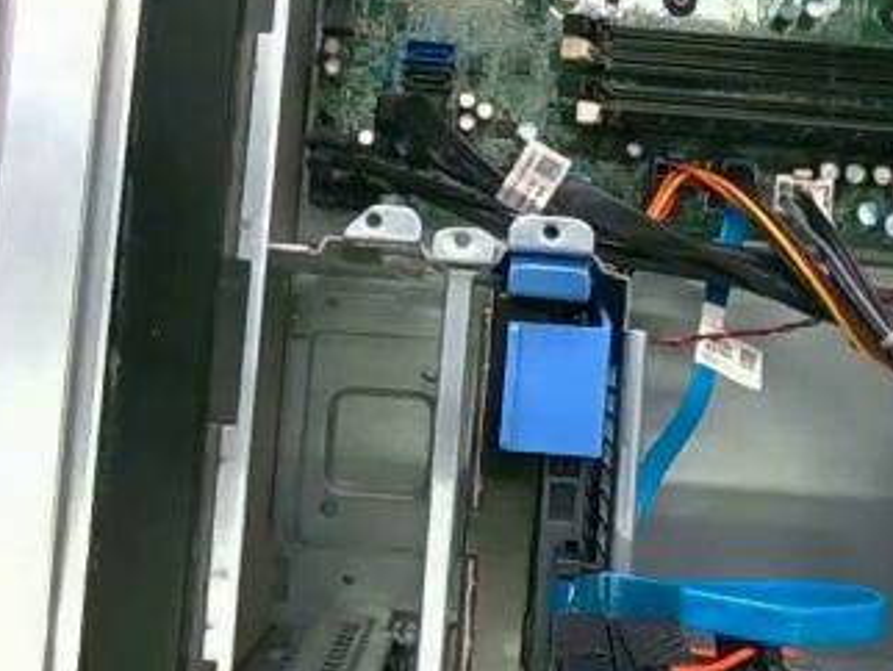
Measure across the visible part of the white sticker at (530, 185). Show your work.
Physical size ≈ 2.0 cm
Edges: (516, 209), (552, 149)
Size in pixels = sqrt((552 - 516)^2 + (209 - 149)^2) = 70 px
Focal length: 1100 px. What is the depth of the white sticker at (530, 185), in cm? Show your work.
Distance = focal length * physical size / size in pixels = 1100 * 2.0 / 70 = 31.4 cm
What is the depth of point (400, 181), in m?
0.315
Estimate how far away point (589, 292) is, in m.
0.224
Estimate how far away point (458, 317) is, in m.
0.226
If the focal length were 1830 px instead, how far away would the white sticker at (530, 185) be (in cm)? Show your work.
Distance = focal length * physical size / size in pixels = 1830 * 2.0 / 70 = 52.3 cm
